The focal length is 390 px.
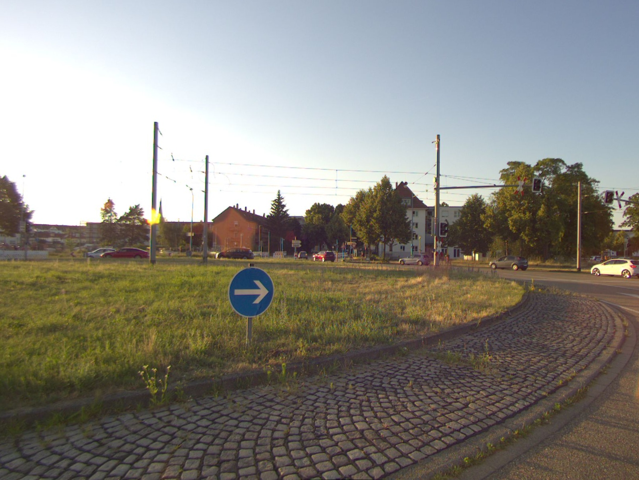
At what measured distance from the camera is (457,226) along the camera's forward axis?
2258 inches

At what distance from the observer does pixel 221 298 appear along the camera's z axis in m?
4.69

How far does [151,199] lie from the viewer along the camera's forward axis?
81.5 feet

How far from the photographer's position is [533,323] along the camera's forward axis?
7.15 meters

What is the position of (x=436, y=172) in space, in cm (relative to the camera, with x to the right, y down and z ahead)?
(770, -424, 2533)

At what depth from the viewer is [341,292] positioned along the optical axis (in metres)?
9.09

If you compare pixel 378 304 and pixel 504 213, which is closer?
pixel 378 304

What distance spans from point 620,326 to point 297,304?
6.33 metres

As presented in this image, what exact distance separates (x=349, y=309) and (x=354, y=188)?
6352 cm

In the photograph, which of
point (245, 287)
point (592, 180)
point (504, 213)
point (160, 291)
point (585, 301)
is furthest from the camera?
point (592, 180)

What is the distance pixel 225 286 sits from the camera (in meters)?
4.46

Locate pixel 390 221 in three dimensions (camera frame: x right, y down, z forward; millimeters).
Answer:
(10111, -2447, 55101)

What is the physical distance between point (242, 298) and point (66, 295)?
5.61m

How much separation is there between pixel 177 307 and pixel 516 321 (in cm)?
627

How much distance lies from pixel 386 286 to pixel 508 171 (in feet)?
128

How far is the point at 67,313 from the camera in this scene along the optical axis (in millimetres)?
6236

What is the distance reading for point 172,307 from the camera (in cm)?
702

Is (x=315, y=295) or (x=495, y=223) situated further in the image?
(x=495, y=223)

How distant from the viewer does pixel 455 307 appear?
8.09 m

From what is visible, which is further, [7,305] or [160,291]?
[160,291]

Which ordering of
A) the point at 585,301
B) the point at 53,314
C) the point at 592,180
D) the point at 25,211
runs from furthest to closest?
1. the point at 25,211
2. the point at 592,180
3. the point at 585,301
4. the point at 53,314

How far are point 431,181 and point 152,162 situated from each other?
17585mm

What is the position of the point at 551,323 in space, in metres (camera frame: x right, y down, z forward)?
(4.35, 1.50, 7.08)
